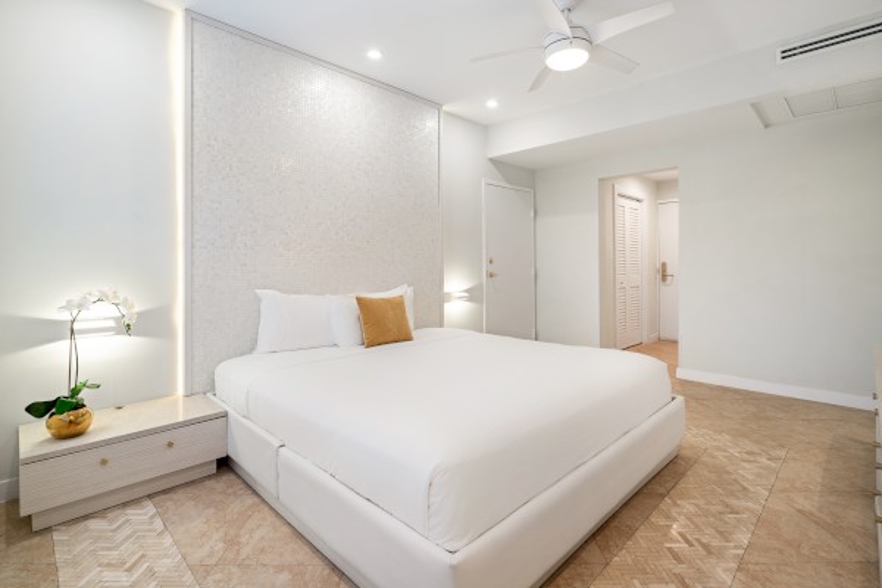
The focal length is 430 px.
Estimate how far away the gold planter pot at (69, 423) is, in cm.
193.8
